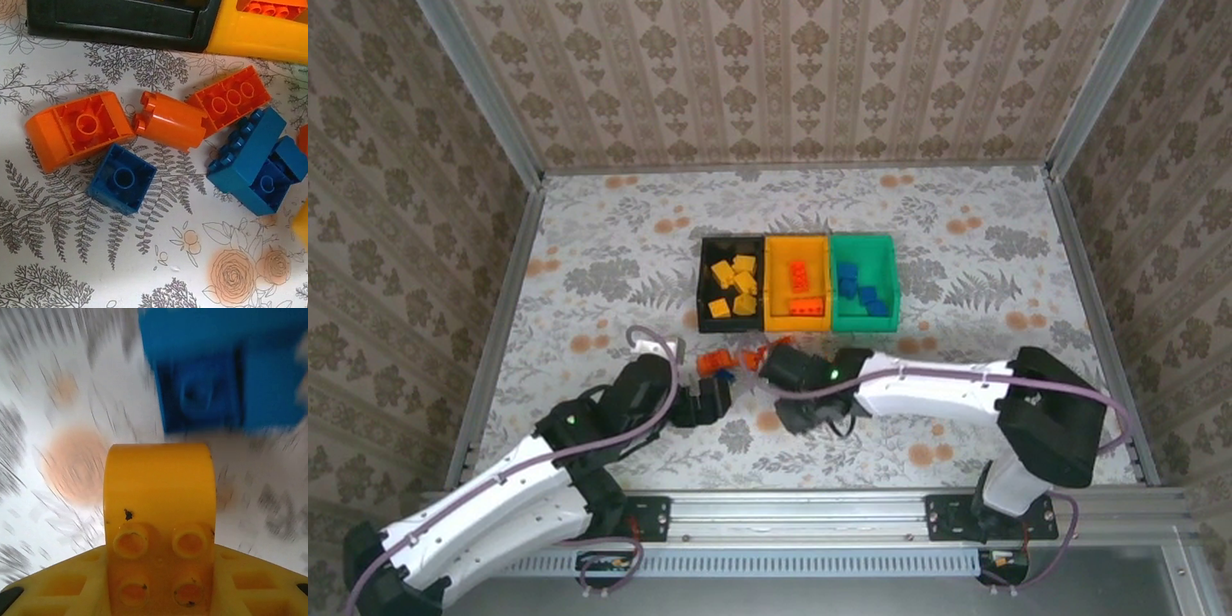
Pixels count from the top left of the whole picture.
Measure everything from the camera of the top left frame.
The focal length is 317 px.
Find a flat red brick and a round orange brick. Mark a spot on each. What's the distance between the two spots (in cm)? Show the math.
Flat red brick: pixel (232, 97), depth ≈ 23.9 cm
Round orange brick: pixel (169, 120), depth ≈ 20.0 cm
Difference across the image ≈ 5.7 cm
Depth difference = 23.9 − 20.0 = 3.9 cm
Distance = √(difference across the image² + depth difference²) = √(5.7² + 3.9²) = 6.9 cm
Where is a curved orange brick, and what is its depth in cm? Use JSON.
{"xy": [78, 129], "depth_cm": 18.5}
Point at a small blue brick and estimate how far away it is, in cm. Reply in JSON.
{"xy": [121, 178], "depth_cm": 19.2}
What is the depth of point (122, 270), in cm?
19.9
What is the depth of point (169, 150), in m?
0.23
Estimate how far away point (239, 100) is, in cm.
23.7
